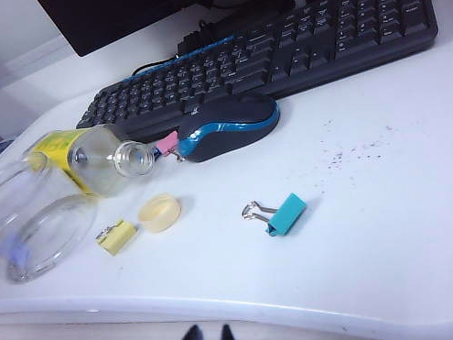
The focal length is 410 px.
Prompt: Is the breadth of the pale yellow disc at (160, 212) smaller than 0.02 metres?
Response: No.

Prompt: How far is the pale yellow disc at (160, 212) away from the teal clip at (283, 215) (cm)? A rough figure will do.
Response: 11 centimetres.

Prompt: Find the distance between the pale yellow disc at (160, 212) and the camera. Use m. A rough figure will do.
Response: 0.32 metres.

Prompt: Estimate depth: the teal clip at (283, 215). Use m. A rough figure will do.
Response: 0.25 metres.

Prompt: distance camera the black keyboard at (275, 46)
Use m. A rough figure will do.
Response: 0.43 metres.

